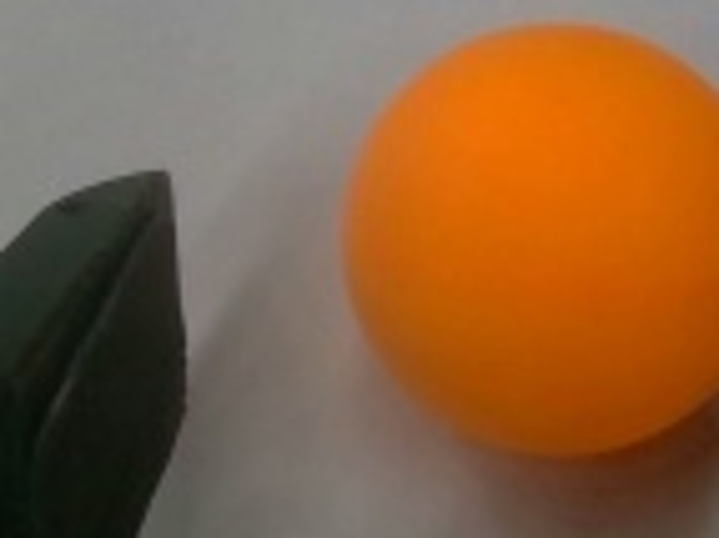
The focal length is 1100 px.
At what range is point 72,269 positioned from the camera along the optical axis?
0.08m

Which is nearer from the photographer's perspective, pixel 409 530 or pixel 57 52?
pixel 409 530

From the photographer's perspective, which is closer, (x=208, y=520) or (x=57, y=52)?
(x=208, y=520)

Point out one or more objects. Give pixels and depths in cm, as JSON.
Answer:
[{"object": "ball", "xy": [560, 238], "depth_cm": 8.6}]

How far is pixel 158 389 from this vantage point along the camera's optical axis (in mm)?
90

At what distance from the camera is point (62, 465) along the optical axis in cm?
7.0

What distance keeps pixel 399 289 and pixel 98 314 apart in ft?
0.09

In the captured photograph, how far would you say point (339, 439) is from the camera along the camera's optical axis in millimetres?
115

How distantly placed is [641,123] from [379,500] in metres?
0.05

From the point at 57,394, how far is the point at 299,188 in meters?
0.06

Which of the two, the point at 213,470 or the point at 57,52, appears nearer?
the point at 213,470

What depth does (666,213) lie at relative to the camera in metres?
0.09

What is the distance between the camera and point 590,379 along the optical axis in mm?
91

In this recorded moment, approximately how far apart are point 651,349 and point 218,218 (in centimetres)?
5.6

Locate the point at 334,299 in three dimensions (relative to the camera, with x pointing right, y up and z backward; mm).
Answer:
(-3, -3, -123)

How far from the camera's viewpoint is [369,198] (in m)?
0.09

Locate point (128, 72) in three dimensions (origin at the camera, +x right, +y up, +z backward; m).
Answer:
(-0.029, 0.025, -0.138)

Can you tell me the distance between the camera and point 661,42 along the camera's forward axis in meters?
0.14
